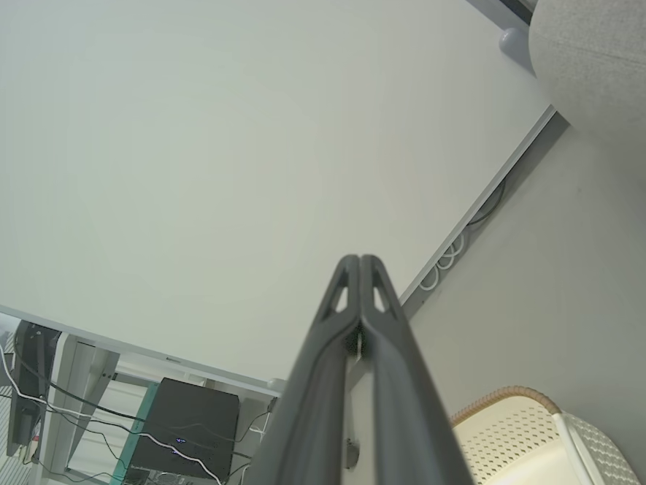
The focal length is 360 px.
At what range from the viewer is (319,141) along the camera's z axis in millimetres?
652

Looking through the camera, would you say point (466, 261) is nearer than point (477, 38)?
No

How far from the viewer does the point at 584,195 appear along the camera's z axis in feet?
1.888

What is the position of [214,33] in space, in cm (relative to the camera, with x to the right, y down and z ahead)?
(-16.6, -32.0, 56.2)

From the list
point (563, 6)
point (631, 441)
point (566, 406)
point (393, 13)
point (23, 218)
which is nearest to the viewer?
point (563, 6)

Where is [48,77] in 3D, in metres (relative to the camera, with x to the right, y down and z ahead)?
(-0.427, -0.257, 0.587)

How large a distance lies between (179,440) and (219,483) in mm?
296

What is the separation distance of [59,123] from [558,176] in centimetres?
89.3

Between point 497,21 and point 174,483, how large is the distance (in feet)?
7.203

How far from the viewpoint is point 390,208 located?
72.6cm

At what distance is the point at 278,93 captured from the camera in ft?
1.997

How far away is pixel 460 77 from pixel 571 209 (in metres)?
0.308

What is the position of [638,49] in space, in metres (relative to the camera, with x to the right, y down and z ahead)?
(0.201, -0.125, 0.202)

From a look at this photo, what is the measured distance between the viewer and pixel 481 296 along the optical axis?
0.714m

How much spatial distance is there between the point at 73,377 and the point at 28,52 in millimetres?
861

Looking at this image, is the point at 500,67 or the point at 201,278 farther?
the point at 201,278

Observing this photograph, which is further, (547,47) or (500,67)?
(500,67)

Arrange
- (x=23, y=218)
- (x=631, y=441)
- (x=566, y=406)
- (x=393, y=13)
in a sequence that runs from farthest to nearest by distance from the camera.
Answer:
(x=23, y=218) > (x=393, y=13) > (x=566, y=406) > (x=631, y=441)

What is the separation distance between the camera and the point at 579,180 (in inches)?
23.57

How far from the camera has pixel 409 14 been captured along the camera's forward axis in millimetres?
550

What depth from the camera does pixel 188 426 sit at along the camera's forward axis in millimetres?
1928

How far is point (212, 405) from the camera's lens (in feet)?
6.867

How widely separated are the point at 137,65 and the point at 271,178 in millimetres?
267
